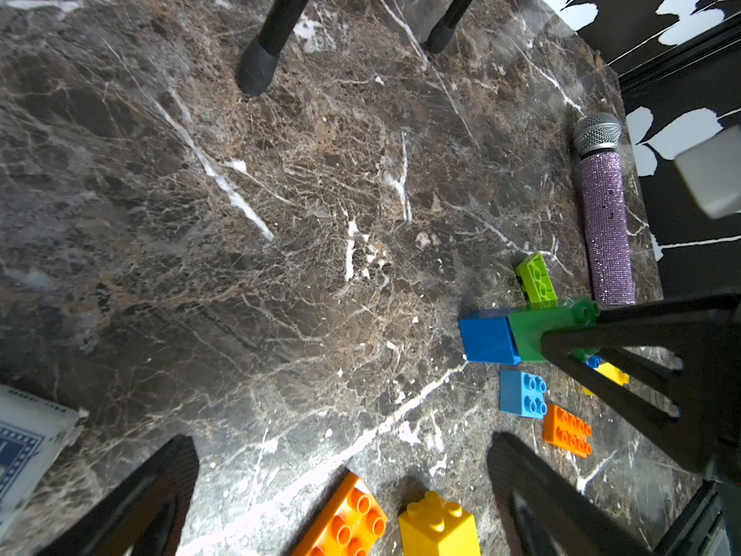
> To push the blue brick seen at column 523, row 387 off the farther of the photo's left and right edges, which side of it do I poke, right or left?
right
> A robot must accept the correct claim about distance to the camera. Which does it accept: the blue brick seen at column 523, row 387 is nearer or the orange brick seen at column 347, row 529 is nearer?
the orange brick is nearer
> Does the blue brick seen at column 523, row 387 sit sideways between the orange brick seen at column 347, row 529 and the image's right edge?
yes
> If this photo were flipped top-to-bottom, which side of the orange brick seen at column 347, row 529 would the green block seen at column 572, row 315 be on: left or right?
right
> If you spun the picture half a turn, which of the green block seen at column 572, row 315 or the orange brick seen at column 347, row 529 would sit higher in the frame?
the orange brick
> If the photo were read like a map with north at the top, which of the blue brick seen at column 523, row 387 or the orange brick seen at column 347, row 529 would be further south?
the orange brick
